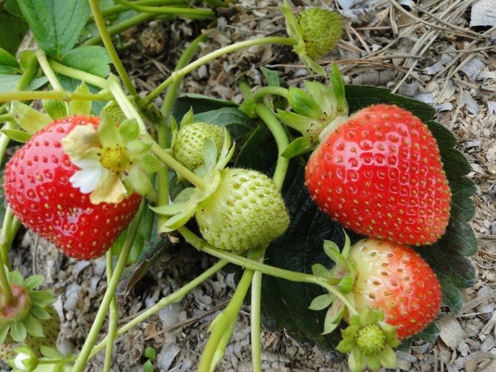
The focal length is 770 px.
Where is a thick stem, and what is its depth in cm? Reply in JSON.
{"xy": [211, 57], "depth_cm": 19.9}
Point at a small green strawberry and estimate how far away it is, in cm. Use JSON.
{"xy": [242, 211], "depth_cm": 17.4}
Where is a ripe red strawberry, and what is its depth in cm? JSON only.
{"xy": [382, 177], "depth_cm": 18.1}
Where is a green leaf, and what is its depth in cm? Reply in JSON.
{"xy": [321, 227], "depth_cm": 21.4}
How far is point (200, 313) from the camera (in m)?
0.231
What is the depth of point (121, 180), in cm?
16.7
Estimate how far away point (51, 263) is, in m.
0.261
